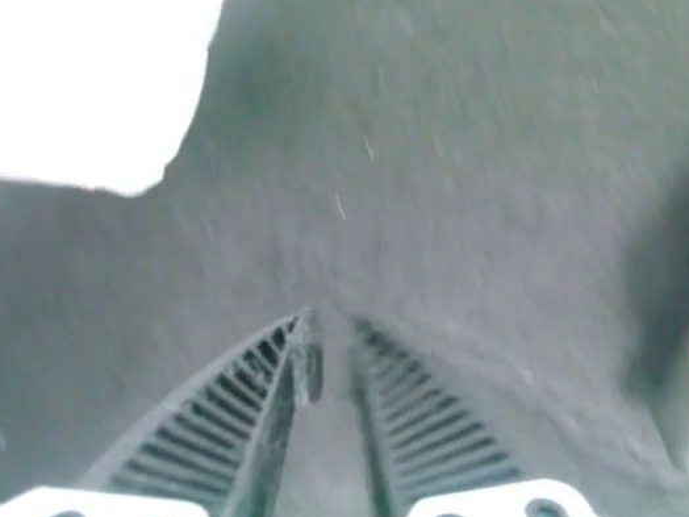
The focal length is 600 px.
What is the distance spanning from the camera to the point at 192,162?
213 millimetres

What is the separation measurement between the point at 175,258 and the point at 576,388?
0.154 metres

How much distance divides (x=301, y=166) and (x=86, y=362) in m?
0.103

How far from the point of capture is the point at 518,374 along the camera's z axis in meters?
0.222

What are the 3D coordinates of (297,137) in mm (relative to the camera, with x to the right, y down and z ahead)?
(-17, -44, 215)

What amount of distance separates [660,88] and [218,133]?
0.165 metres

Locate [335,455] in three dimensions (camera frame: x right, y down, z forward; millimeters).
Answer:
(-3, 70, 216)

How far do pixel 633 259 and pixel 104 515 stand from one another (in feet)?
0.673

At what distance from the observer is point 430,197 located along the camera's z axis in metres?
0.218

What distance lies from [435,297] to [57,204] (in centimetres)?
13.9

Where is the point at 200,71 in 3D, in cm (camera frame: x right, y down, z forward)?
(-5.2, -6.7, 21.3)

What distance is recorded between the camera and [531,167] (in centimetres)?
22.0

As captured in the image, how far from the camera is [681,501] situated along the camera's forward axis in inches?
8.99

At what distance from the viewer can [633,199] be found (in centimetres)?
22.3

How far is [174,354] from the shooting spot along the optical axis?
0.702 ft

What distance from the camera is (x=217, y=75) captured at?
21.3 centimetres

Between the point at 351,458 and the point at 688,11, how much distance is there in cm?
20.8

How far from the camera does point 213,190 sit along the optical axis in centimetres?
21.3
